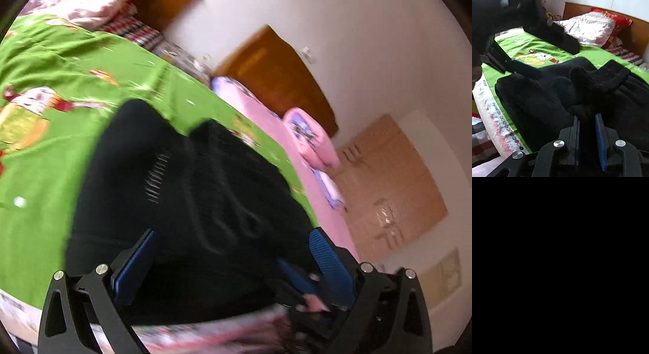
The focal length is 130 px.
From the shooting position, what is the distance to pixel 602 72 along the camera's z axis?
0.248 metres

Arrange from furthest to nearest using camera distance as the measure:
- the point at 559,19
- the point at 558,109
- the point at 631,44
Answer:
the point at 559,19
the point at 631,44
the point at 558,109

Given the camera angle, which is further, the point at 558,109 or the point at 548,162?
the point at 558,109

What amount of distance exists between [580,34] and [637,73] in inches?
35.94

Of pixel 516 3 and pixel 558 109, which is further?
pixel 558 109

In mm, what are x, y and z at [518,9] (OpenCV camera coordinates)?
(-37, -64, 92)

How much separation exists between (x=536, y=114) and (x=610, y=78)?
15.4 cm

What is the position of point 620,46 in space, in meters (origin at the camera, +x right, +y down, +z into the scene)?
(0.738, -0.531, 1.474)

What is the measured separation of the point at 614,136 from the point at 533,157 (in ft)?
0.188

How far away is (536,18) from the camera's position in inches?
3.90

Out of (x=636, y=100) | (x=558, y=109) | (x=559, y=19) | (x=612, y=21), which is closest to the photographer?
(x=558, y=109)

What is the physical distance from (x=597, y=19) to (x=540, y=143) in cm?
145.3

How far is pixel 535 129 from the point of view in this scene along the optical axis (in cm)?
15.5

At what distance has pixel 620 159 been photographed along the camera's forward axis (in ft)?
0.213

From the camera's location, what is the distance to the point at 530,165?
0.227 feet

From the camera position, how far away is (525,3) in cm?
8.9

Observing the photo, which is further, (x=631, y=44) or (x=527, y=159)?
(x=631, y=44)

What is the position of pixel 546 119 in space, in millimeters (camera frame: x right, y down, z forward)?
(-17, 37, 155)

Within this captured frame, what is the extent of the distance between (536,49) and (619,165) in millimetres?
439

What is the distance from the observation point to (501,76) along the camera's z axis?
28.3 centimetres

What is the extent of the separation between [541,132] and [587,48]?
50.8 centimetres

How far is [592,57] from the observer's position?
48.8 cm

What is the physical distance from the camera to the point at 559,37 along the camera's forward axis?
118 mm
